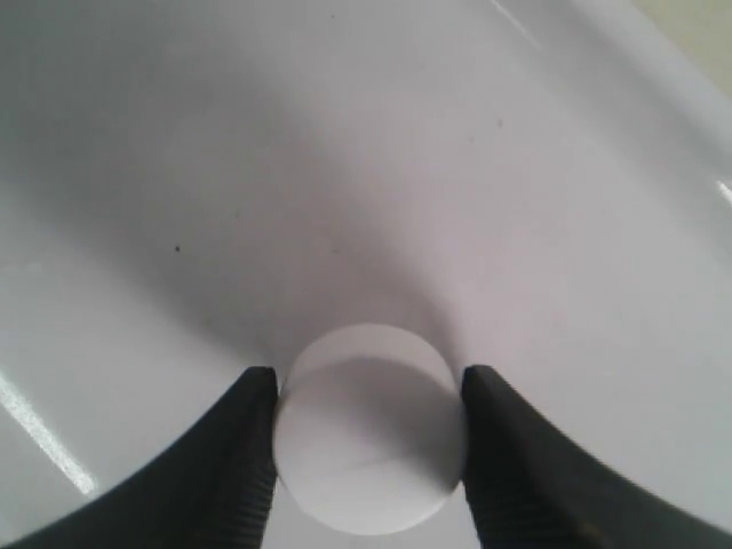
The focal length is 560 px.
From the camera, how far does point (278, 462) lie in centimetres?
10.8

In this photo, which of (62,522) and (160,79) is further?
(160,79)

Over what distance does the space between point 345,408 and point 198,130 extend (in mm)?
75

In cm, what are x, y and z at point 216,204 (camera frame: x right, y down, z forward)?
(-3.6, -1.1, 13.8)

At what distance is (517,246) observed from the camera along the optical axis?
5.09 inches

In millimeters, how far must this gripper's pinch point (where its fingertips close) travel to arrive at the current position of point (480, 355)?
31

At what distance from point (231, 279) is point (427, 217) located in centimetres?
5.1

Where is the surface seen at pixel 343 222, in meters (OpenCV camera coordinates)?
(-0.005, -0.007, 0.134)

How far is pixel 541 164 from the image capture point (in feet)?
0.409

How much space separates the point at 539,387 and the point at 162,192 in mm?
103

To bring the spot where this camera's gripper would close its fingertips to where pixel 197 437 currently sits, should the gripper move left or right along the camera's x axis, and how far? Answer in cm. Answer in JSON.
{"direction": "left", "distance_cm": 2.7}

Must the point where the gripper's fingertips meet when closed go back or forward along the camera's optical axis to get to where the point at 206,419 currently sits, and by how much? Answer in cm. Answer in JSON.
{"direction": "back", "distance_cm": 2.7}

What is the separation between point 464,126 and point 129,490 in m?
0.094

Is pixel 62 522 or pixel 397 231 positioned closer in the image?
pixel 62 522

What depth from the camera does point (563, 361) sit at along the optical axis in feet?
0.440

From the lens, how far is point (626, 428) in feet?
0.447

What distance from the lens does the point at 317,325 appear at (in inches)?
5.49

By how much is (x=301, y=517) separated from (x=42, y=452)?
76 mm

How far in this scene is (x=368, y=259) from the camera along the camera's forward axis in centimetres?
13.5

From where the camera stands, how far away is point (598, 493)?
7.2 centimetres

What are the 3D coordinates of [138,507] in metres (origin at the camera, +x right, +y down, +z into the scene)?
(-0.027, 0.031, 0.069)

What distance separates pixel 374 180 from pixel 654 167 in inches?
2.41

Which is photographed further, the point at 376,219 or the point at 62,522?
the point at 376,219

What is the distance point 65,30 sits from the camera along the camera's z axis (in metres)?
0.138

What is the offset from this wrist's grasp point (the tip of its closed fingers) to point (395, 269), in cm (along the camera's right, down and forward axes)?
(0.6, -2.9, 1.5)

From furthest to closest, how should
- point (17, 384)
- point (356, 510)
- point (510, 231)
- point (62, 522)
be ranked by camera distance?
point (17, 384)
point (510, 231)
point (356, 510)
point (62, 522)

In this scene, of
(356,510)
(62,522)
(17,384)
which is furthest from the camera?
(17,384)
